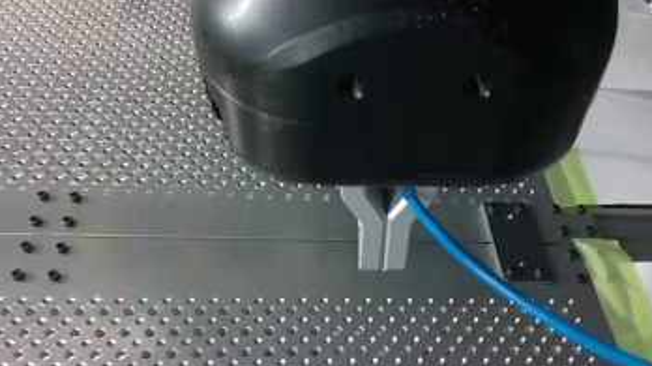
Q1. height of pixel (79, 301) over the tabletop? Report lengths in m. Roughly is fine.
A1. 0.00

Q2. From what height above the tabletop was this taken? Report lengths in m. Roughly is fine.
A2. 0.46

